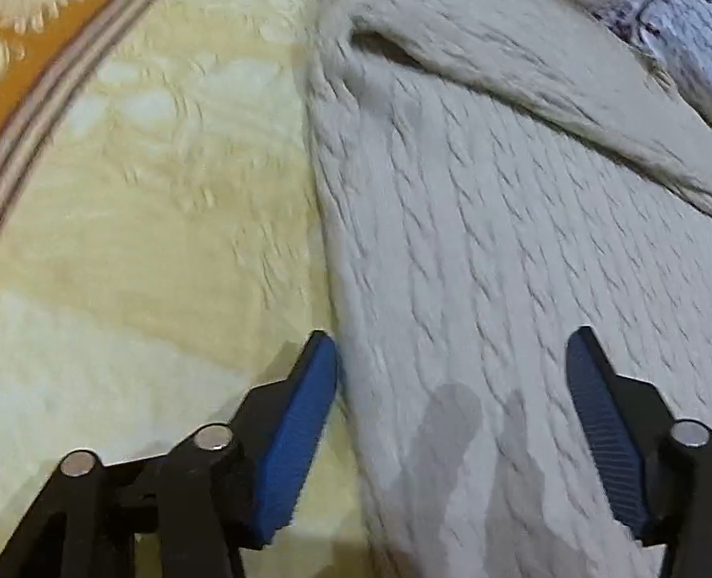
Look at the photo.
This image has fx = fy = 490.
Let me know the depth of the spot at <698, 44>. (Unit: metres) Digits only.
0.35
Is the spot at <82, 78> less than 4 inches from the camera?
no
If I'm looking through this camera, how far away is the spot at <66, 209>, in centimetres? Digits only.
12
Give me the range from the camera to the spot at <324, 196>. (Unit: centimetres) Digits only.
15
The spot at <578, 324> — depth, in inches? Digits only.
7
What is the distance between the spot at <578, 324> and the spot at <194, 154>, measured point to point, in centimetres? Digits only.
15
